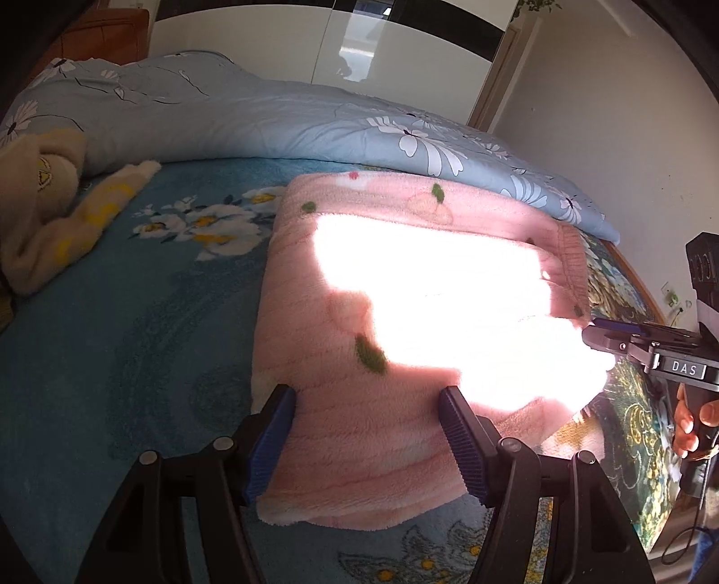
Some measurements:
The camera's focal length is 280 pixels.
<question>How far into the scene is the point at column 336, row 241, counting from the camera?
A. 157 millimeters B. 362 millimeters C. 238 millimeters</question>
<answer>A</answer>
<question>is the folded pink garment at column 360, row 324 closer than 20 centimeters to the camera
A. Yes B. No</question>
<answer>A</answer>
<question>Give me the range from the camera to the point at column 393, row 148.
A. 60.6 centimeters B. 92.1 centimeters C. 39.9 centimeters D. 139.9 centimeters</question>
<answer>C</answer>
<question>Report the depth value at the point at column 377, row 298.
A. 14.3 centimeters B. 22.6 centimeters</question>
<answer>A</answer>
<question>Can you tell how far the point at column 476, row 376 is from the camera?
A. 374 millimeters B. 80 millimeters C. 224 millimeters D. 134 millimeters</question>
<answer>D</answer>
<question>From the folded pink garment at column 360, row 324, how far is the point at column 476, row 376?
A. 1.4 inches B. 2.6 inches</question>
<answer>B</answer>
